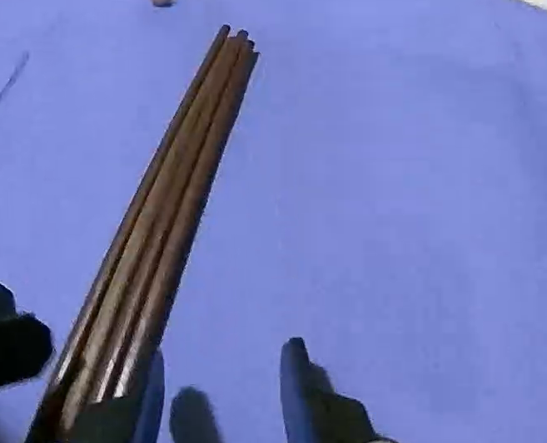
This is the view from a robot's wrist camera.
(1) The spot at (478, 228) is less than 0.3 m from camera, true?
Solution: Yes.
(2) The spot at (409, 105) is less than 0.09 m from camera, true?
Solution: No.
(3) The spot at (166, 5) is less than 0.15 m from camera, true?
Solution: No.
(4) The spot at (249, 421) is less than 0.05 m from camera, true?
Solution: No.
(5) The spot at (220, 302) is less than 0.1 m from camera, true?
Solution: No.
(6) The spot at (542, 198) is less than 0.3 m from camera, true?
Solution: Yes.
